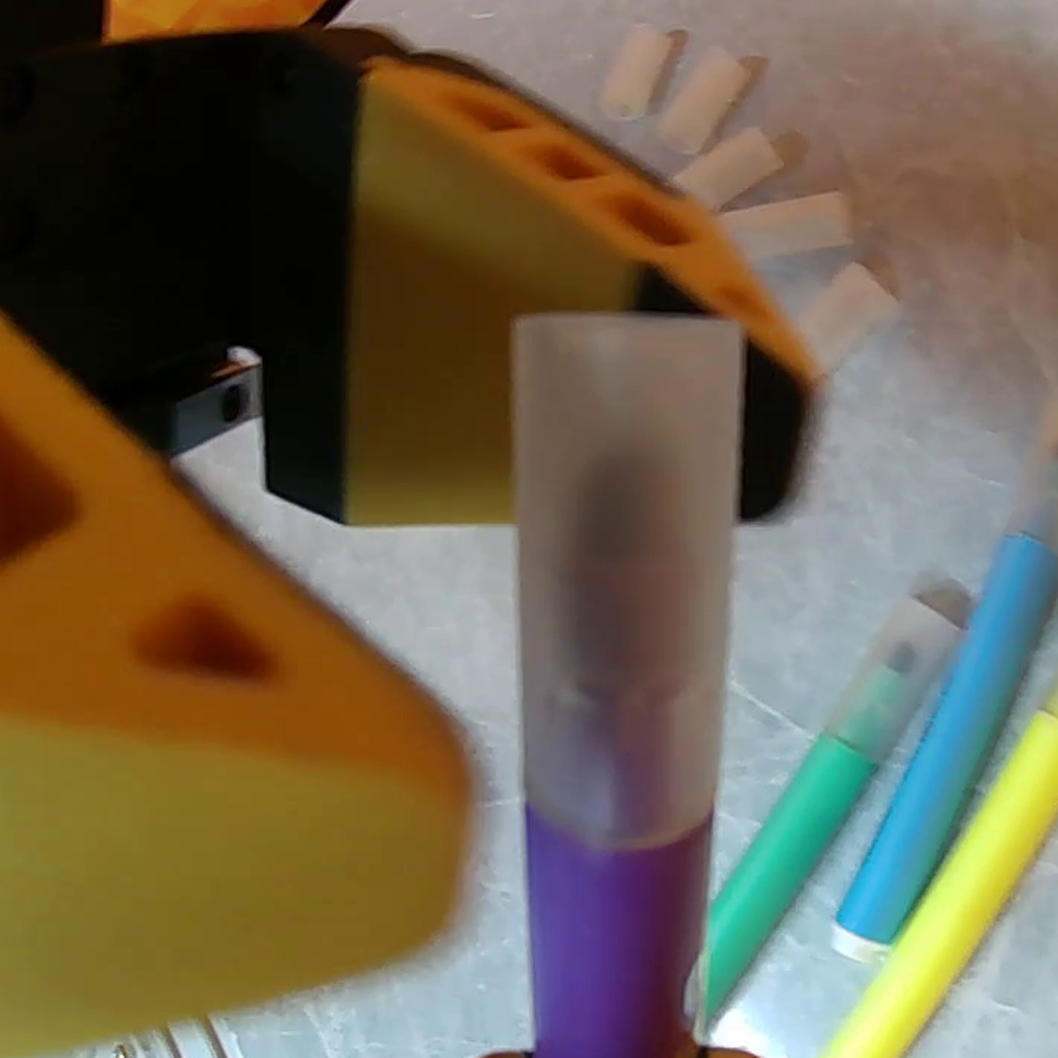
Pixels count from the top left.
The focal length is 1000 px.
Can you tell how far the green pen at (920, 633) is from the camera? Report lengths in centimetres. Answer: roughly 22.0 centimetres
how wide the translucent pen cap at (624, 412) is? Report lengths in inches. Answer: roughly 0.6 inches
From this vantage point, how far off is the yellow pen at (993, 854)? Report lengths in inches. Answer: roughly 7.4 inches
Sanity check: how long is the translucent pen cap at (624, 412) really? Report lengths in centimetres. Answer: roughly 3.6 centimetres
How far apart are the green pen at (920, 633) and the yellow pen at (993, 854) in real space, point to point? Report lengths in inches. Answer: roughly 2.2 inches
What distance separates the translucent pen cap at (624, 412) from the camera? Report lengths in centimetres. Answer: roughly 6.2 centimetres
